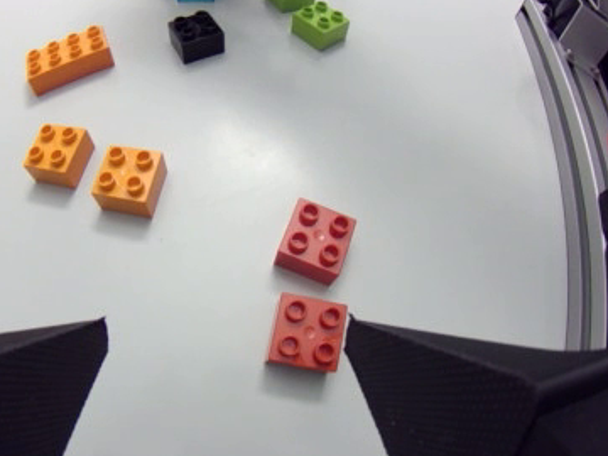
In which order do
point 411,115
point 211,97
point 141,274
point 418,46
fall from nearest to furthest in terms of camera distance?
point 141,274
point 211,97
point 411,115
point 418,46

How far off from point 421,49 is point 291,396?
27.8 centimetres

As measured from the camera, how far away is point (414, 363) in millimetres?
81

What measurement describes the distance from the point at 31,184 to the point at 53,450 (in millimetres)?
181

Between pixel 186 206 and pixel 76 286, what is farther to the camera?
pixel 186 206

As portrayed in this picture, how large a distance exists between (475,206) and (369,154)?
0.078m

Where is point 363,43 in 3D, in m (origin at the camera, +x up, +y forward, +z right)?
(0.145, 0.280, 0.053)

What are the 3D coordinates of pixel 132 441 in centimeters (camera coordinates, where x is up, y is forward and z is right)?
(-10.2, 14.7, -7.6)

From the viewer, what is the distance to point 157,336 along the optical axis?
6.67 inches

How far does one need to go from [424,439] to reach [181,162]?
18.7 cm

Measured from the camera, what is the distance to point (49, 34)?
24.0 cm

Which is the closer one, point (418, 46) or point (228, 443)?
point (228, 443)

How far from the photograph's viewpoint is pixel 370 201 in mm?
220

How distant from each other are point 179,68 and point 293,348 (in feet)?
0.648

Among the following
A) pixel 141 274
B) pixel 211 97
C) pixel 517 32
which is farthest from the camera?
pixel 517 32

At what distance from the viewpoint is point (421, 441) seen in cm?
7.4

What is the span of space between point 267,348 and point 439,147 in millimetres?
171

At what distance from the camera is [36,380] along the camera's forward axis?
60 millimetres

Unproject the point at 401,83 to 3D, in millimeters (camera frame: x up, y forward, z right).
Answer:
(105, 266, 76)

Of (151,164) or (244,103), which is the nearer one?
(151,164)

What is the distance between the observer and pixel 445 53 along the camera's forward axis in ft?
0.969

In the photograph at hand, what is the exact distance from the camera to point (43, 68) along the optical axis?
201mm

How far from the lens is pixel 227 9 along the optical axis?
0.274 metres
